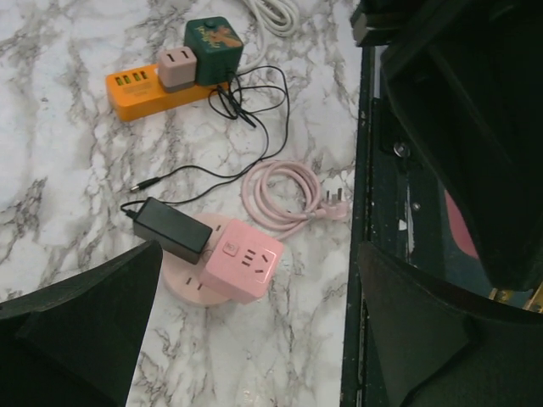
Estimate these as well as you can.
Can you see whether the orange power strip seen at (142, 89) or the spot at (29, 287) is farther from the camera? The orange power strip seen at (142, 89).
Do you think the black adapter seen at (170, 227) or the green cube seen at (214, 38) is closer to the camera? The black adapter.
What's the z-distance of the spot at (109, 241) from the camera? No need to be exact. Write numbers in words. Three hundred sixty-two millimetres.
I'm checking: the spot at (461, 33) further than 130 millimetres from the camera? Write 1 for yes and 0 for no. 0
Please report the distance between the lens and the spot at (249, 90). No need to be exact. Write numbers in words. Four hundred ninety-seven millimetres.
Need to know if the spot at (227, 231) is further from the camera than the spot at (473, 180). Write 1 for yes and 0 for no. 1
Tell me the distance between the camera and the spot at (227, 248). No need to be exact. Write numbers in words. Three hundred seven millimetres.
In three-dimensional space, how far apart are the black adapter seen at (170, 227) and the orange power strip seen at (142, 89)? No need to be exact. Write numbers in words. One hundred ninety-nine millimetres.
